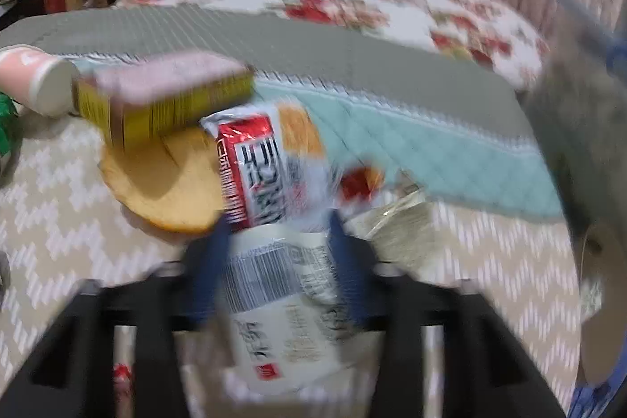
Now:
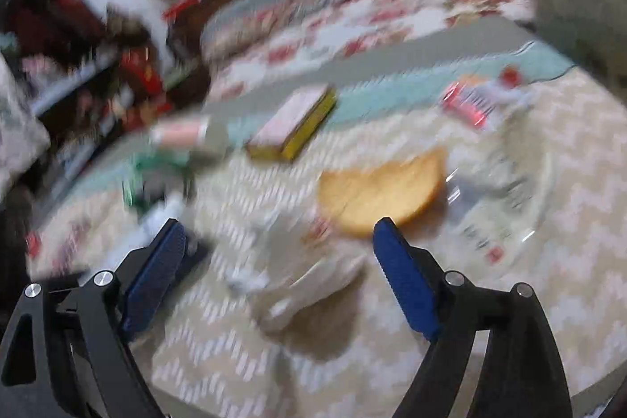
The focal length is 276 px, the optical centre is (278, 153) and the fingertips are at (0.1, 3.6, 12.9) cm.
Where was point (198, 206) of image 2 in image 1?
[9, 198]
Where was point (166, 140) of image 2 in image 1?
out of view
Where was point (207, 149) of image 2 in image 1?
[41, 107]
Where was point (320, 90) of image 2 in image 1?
[232, 63]
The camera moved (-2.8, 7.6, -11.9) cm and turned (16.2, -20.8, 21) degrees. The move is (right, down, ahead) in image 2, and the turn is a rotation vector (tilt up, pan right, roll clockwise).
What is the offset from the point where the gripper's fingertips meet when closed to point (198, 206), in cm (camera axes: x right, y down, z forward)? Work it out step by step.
Match in image 1: (9, 198)
Lens distortion: too large to triangulate
Depth ~ 28.3 cm
Right of the camera ~ -8.5 cm
Down from the camera ~ 5.7 cm
Offset = (right, down, depth) - fingertips = (-8.5, 5.7, 28.3) - (0.1, 3.6, 12.9) = (-8.6, 2.1, 15.4) cm
Between the fingers? no
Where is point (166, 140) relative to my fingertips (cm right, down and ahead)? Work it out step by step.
Match in image 1: out of view, so can't triangulate
Depth ~ 32.4 cm
Right of the camera ~ -14.0 cm
Down from the camera ~ -1.7 cm
Offset = (right, down, depth) - fingertips = (-14.0, -1.7, 32.4) - (0.1, 3.6, 12.9) = (-14.1, -5.3, 19.5) cm
Between the fingers? no
